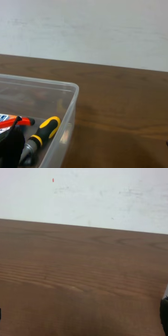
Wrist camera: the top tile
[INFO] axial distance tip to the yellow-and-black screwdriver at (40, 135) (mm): 131
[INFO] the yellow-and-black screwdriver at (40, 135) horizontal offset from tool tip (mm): 97 left
